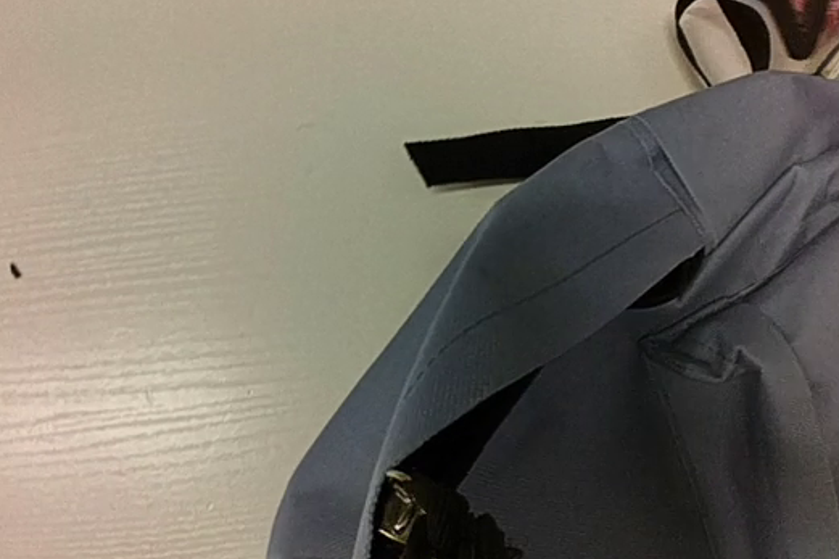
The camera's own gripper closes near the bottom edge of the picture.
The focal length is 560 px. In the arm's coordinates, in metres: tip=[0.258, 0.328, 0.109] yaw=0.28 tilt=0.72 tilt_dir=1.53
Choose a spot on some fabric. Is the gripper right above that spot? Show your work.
Fabric: at (746, 456)
Spot straight below the gripper: (393, 452)
Error right in the image ≈ 0.129 m
Error up in the image ≈ -0.008 m
Image right, in the arm's axes = (cos(yaw), sin(yaw)) = (cos(0.28), sin(0.28)) = (0.961, 0.276)
Image up, in the arm's axes = (-sin(yaw), cos(yaw)) = (-0.276, 0.961)
Move = error right × image right + error up × image up = 0.129 × (0.961, 0.276) + (-0.008) × (-0.276, 0.961) = (0.126, 0.028) m
Target = tip + move = (0.258, 0.328) + (0.126, 0.028) = (0.384, 0.356) m
Distance to move = √(0.126² + 0.028²) = 0.129 m
Lined up (within 0.02 m)? 0.129 ≥ 0.02, so no
